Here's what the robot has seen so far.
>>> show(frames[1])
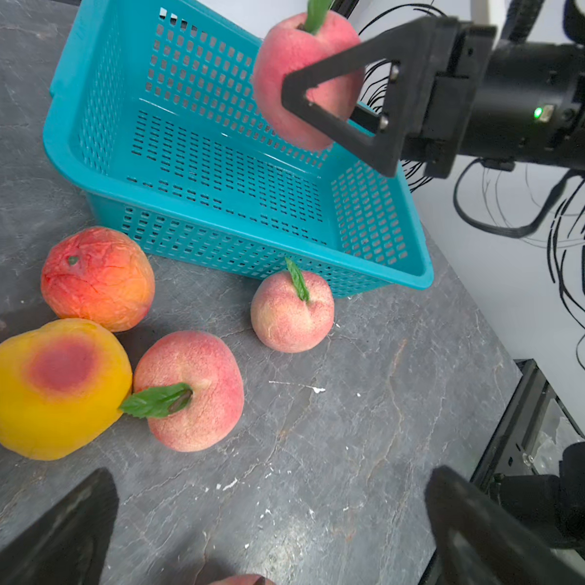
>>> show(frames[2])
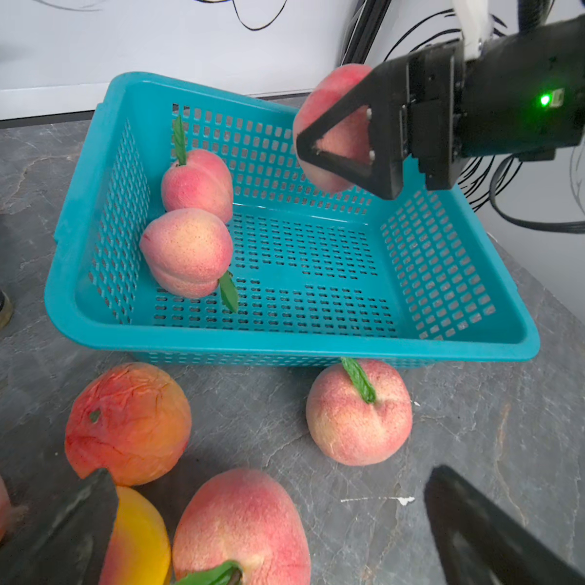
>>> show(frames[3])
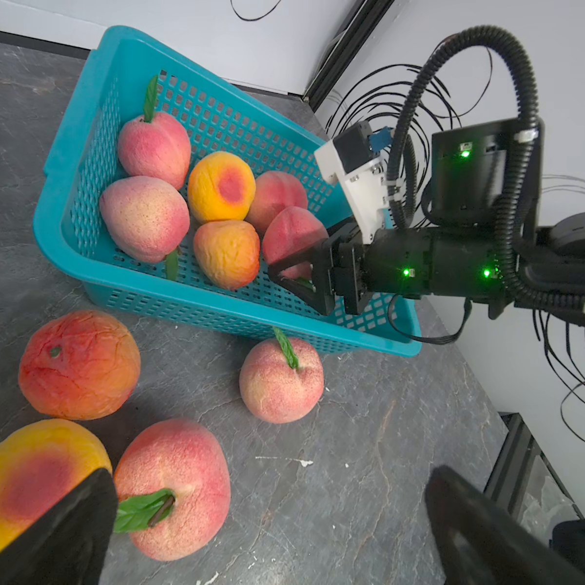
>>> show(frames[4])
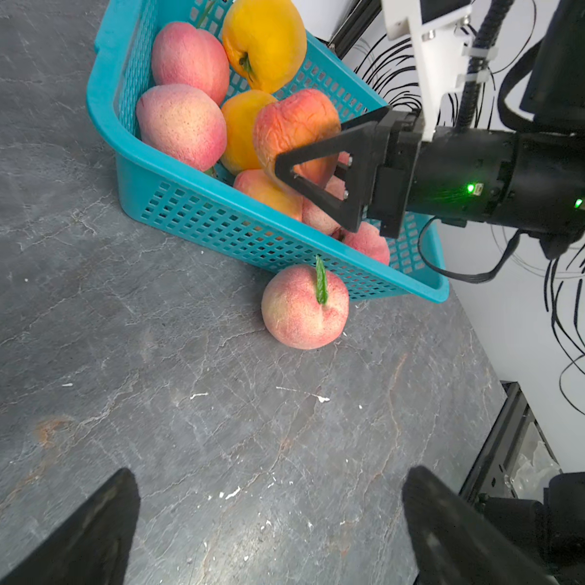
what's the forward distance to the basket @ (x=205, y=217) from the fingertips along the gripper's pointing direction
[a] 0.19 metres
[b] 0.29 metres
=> [a]
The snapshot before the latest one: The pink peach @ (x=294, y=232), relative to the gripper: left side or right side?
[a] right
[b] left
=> [a]
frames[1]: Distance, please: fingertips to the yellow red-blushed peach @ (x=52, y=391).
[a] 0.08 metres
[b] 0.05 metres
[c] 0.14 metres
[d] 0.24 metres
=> [c]
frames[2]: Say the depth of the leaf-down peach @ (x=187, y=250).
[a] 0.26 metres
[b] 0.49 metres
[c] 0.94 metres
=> [a]
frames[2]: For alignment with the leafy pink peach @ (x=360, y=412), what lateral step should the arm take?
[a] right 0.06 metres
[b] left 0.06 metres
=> [a]
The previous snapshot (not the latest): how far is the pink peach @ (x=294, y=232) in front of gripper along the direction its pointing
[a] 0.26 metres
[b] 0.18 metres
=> [a]
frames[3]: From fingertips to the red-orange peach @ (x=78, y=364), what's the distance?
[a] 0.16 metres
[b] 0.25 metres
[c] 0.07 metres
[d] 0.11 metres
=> [a]
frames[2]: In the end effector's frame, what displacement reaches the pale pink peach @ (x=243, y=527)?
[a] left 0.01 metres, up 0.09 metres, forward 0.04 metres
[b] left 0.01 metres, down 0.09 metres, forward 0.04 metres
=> [b]
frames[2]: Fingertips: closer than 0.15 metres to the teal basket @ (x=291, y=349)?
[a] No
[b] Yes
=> [b]
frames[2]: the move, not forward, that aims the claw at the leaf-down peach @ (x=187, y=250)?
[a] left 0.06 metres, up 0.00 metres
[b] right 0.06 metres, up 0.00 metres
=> [a]
